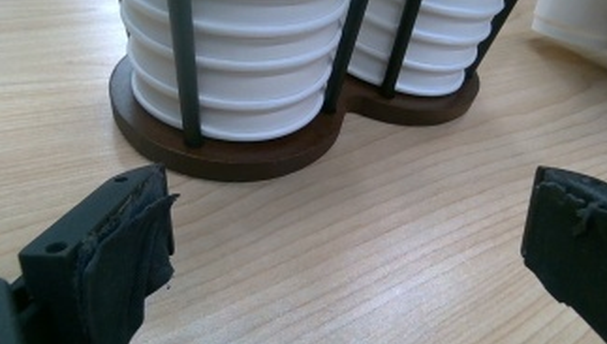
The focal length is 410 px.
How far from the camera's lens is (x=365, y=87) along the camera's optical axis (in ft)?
0.683

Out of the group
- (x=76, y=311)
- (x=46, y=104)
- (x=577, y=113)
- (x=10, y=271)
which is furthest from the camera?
(x=577, y=113)

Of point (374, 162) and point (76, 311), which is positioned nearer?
point (76, 311)

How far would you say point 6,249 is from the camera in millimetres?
127

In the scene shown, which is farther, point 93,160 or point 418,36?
point 418,36

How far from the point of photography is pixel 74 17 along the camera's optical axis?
9.30 inches

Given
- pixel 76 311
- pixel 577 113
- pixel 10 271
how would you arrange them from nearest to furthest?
1. pixel 76 311
2. pixel 10 271
3. pixel 577 113

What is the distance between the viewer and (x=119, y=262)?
75mm

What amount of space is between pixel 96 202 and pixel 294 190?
9.4 cm

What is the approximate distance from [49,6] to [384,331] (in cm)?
25.6

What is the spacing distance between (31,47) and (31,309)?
0.193 metres

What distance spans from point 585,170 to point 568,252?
15.9 centimetres

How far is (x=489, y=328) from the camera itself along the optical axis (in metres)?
0.134

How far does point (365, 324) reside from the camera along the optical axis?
0.129 meters

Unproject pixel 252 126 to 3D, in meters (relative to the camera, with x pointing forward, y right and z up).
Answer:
(0.156, -0.019, 0.017)

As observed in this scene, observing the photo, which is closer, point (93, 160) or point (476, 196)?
point (93, 160)

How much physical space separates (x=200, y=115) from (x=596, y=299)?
0.414 feet

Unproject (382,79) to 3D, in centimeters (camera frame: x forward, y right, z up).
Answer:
(20.4, 3.9, 4.6)

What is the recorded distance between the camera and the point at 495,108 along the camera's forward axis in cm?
24.0

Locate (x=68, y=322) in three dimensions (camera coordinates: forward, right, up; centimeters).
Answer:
(6.5, -3.8, -2.4)

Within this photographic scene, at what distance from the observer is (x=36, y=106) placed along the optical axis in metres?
0.177

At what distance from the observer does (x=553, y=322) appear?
0.459 feet

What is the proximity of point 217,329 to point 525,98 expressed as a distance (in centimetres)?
23.3
